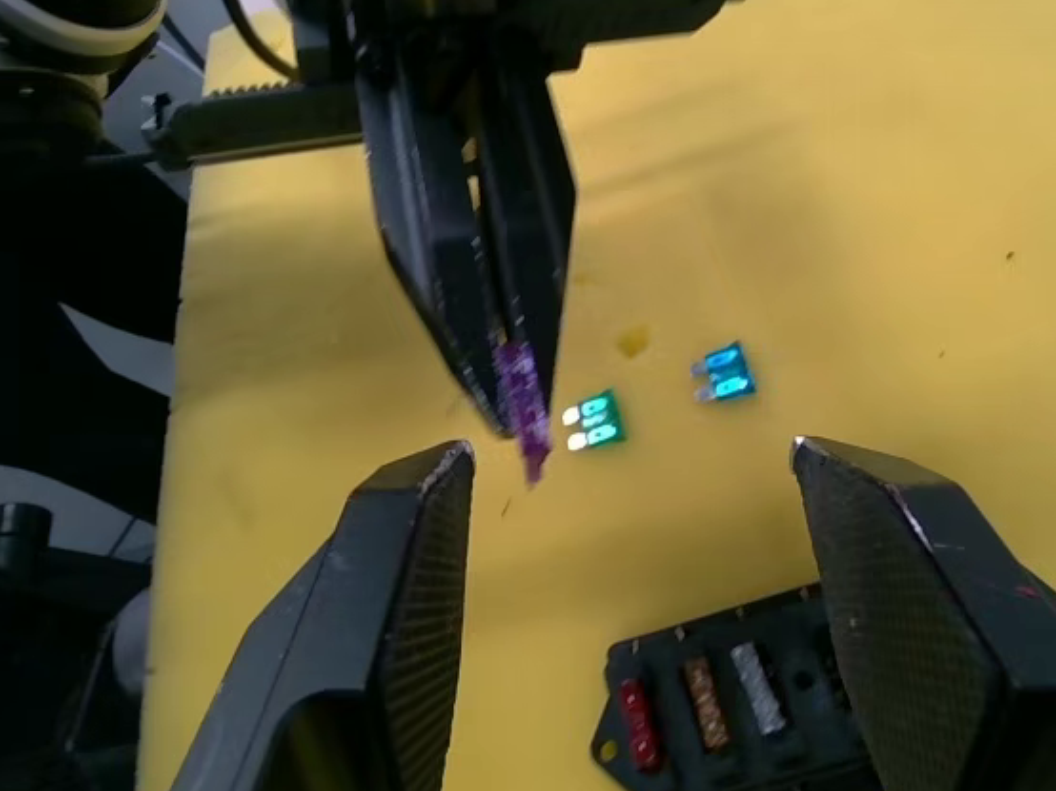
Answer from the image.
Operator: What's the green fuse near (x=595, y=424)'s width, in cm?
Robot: The physical width of the green fuse near (x=595, y=424) comes out to 1.7 centimetres.
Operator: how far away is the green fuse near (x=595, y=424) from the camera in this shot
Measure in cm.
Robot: From the viewpoint of this photo, the green fuse near (x=595, y=424) is 24.0 centimetres away.
